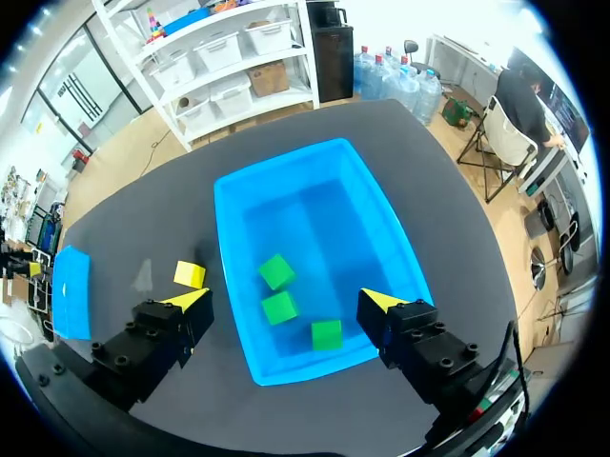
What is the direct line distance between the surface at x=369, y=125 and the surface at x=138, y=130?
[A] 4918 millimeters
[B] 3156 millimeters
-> [B]
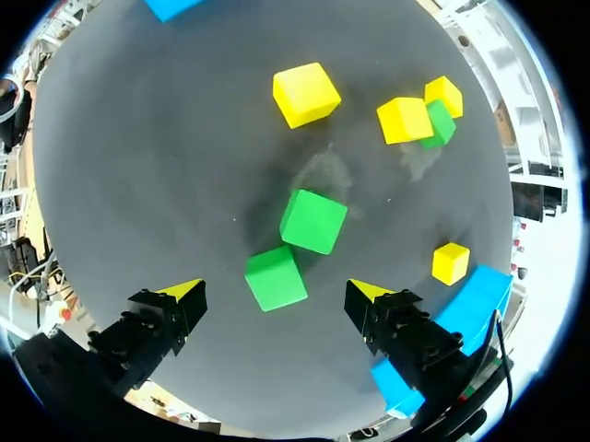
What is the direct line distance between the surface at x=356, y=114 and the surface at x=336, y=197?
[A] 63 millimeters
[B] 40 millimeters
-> [A]
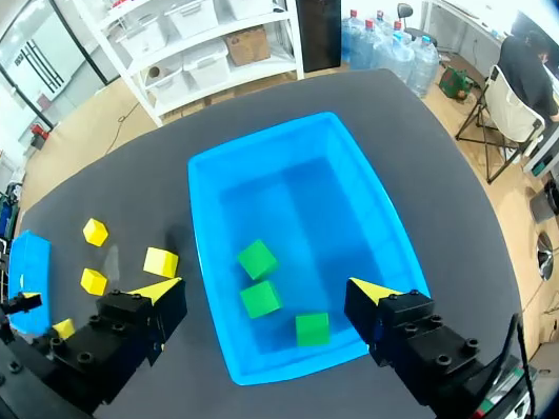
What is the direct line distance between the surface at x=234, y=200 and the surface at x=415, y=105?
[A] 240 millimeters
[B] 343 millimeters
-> [B]
